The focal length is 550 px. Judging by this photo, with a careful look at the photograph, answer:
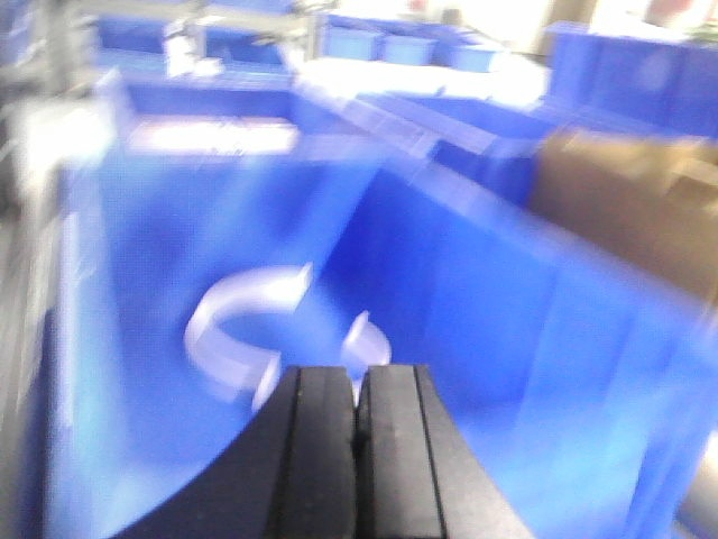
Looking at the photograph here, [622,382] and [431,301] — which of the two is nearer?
[622,382]

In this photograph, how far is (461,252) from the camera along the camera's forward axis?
1.698ft

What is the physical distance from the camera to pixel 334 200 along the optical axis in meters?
0.630

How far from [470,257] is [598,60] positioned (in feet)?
2.283

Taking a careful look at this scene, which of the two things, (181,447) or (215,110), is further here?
(215,110)

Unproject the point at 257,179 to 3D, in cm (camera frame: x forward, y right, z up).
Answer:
(57.3, -9.2, 6.8)

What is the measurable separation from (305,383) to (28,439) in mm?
367

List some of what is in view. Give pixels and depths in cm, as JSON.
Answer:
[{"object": "smaller white curl", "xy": [365, 338], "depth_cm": 56.3}, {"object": "brown cardboard box", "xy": [628, 215], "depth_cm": 59.3}, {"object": "open blue bin", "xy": [471, 304], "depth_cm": 51.1}, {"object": "larger arched pvc pipe", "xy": [206, 328], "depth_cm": 54.5}]

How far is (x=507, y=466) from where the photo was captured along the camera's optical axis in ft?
0.778

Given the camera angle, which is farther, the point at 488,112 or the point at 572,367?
the point at 488,112

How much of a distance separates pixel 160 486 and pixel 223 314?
34.6 cm

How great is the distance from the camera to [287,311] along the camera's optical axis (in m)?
0.596

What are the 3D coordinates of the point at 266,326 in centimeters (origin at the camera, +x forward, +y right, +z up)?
(56.4, -8.1, -8.3)

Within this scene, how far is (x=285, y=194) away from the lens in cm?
59.5

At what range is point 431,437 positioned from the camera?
8.9 centimetres

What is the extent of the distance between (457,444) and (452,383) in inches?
17.09

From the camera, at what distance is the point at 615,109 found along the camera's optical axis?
0.984 meters

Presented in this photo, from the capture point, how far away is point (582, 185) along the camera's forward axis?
0.661m
